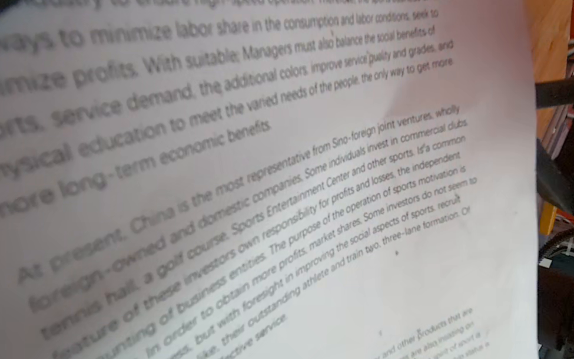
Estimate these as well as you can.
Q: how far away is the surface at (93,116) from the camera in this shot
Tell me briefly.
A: Approximately 7.8 cm.
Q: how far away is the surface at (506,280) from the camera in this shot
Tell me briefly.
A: Approximately 17.4 cm.
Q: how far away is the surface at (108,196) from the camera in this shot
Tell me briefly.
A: Approximately 8.2 cm.
